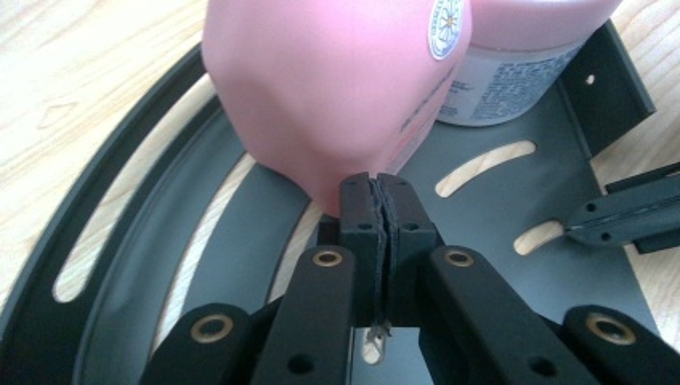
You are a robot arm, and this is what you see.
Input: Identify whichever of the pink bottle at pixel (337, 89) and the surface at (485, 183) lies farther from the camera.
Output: The surface at (485, 183)
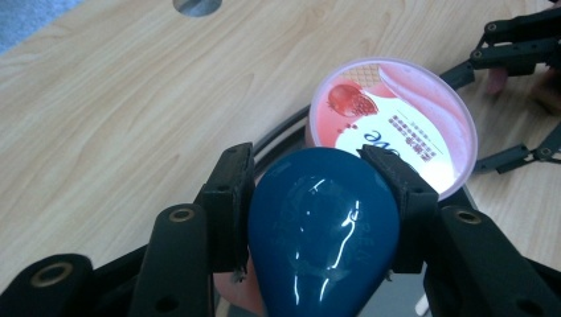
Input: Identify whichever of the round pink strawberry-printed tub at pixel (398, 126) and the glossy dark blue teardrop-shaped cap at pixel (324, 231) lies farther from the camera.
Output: The round pink strawberry-printed tub
